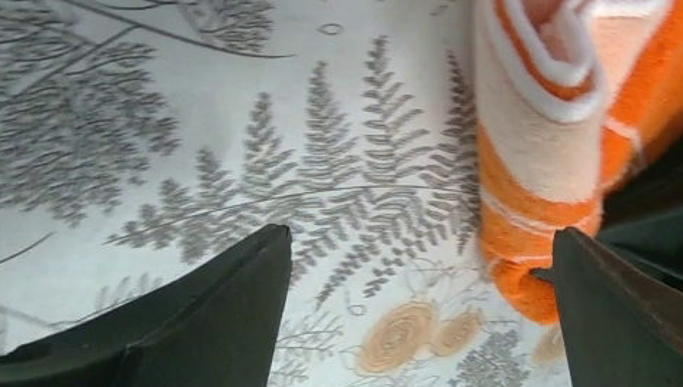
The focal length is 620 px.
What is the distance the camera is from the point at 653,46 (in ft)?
0.663

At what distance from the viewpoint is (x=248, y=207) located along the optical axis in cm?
18.4

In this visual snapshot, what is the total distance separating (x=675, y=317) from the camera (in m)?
0.084

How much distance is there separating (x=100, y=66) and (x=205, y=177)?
4.1 centimetres

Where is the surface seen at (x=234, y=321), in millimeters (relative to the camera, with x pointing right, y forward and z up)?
(-18, 112, -22)

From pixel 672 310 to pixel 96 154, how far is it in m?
0.127

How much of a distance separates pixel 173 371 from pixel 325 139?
10.6 centimetres

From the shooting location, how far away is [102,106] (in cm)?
14.7

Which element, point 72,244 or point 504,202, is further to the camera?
point 504,202

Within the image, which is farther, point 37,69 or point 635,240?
point 635,240

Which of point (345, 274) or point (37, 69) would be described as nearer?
point (37, 69)

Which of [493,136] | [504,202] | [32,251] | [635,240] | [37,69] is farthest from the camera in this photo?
[635,240]

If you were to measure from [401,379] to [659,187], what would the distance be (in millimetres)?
145

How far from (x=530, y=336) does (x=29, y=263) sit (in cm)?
26.3

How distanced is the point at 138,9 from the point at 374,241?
0.117 meters

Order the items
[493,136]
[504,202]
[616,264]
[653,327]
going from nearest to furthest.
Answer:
[653,327]
[616,264]
[493,136]
[504,202]

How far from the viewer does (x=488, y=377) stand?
1.115 ft

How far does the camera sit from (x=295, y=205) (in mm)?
194

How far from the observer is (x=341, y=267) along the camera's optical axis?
0.222m

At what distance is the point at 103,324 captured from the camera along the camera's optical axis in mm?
94

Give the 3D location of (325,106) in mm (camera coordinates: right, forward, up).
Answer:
(-4, 178, 25)

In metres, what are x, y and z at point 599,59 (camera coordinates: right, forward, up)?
(0.071, 0.159, 0.037)

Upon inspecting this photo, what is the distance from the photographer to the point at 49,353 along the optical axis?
0.081m
